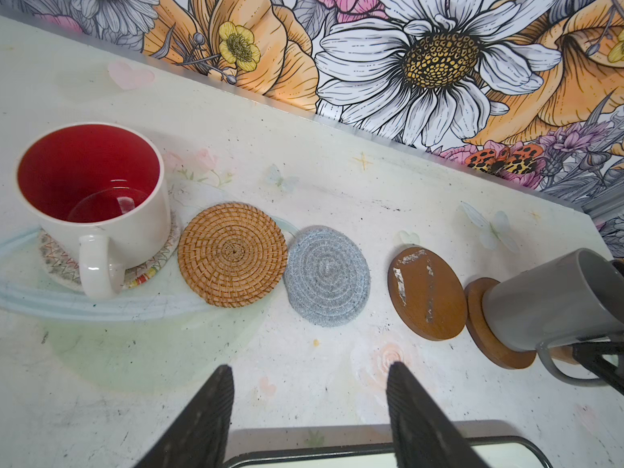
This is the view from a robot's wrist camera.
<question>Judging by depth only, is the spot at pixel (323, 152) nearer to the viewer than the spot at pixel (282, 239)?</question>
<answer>no</answer>
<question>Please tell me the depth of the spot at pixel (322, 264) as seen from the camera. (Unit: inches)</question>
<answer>12.2 inches</answer>
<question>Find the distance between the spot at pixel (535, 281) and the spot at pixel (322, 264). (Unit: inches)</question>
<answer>9.2 inches</answer>
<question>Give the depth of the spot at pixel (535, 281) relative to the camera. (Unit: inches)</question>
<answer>11.7 inches</answer>
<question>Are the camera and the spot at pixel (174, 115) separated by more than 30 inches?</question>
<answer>no</answer>
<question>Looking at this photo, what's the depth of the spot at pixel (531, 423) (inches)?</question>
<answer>12.6 inches</answer>
